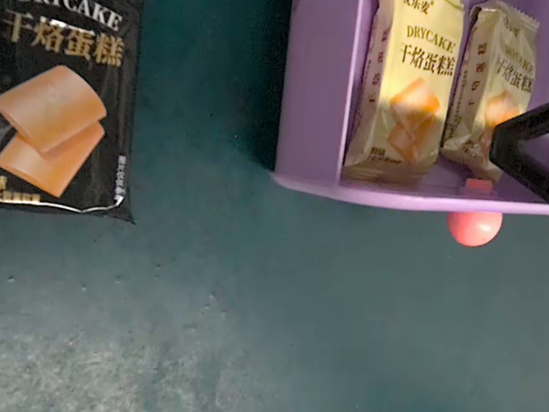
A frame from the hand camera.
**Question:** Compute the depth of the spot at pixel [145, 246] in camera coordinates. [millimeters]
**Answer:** 187 millimeters.

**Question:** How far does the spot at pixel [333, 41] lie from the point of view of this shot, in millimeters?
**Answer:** 182 millimeters.

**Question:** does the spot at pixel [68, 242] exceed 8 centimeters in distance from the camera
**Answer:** Yes.

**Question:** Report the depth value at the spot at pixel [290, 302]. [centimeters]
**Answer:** 22.6 centimeters.

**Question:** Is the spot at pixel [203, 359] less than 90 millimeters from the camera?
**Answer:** No.

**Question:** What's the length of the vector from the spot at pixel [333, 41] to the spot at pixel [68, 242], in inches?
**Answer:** 4.0 inches.

